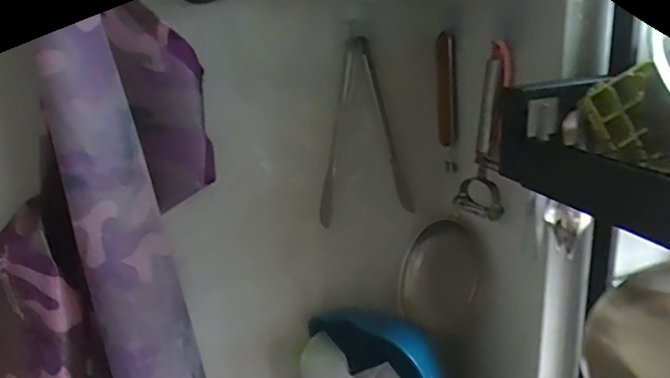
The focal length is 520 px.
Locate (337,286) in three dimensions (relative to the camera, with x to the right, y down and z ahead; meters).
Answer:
(0.005, 0.156, 0.837)

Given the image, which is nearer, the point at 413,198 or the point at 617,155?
the point at 617,155

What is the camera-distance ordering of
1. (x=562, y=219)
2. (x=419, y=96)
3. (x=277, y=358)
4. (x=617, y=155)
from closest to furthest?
(x=617, y=155)
(x=562, y=219)
(x=419, y=96)
(x=277, y=358)

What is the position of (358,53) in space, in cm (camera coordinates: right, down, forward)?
(2.9, -16.9, 65.2)

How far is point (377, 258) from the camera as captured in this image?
2.802 ft

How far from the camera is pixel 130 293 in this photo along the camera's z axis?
53.4cm

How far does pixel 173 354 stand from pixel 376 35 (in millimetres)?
440

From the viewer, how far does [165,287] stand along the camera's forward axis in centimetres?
57.9

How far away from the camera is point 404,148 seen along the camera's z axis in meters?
0.688

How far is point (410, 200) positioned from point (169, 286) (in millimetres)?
336

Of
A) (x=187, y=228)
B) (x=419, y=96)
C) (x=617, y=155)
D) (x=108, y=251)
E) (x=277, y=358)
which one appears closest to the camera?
(x=617, y=155)

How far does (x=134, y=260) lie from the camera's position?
0.543 metres

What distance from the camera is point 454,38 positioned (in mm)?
640

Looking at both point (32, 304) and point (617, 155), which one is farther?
point (32, 304)

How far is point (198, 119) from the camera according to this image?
1.986 ft

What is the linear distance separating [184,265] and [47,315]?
5.79 inches

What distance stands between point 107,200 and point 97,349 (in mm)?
173

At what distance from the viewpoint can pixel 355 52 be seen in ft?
2.123

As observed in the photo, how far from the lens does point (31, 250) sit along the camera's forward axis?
52.5cm

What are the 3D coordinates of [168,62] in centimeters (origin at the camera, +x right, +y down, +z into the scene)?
(-18.3, -13.9, 57.2)

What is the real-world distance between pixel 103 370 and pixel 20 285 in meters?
0.126

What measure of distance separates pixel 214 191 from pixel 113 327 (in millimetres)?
186
